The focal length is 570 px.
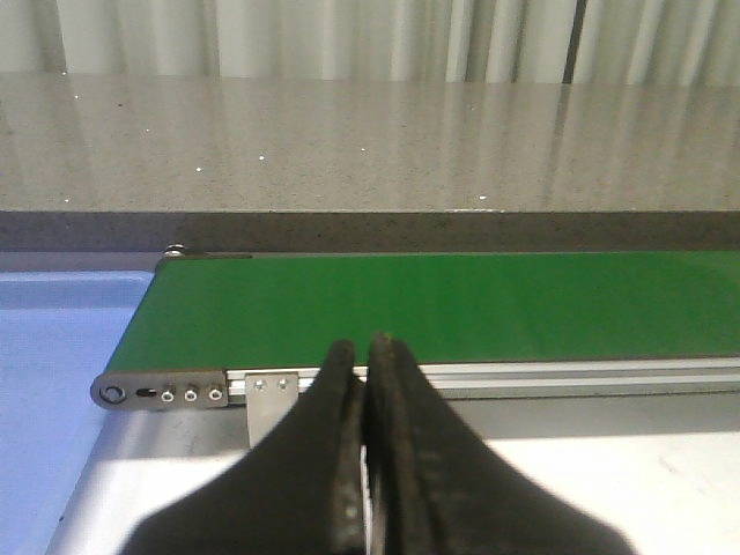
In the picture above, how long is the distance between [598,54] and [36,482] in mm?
1161

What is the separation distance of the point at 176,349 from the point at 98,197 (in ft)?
0.774

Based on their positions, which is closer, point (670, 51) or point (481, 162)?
point (481, 162)

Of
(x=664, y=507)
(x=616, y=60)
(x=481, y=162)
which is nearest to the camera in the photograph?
(x=664, y=507)

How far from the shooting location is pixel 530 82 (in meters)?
1.156

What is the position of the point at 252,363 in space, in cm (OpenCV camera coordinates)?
(-7.5, 7.1, 36.2)

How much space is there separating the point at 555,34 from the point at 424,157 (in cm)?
61.3

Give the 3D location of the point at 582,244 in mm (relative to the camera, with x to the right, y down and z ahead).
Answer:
(206, -7, 557)

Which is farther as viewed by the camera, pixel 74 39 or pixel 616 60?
pixel 616 60

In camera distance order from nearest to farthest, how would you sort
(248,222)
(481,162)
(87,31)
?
(248,222) < (481,162) < (87,31)

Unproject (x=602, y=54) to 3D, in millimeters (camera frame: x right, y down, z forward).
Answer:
(464, -394, 1144)

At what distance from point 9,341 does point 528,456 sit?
0.428 metres

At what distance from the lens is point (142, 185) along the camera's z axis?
1.857 ft

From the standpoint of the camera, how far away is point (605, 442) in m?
0.405

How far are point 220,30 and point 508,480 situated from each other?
113.1 centimetres

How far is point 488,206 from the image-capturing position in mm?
543

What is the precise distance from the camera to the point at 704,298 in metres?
0.447

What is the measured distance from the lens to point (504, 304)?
43.3 cm

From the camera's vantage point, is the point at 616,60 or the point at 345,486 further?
the point at 616,60

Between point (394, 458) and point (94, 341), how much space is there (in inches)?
18.53

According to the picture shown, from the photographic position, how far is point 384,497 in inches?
3.51

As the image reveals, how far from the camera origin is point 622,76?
1159mm

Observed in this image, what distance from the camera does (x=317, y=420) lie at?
8.6 cm
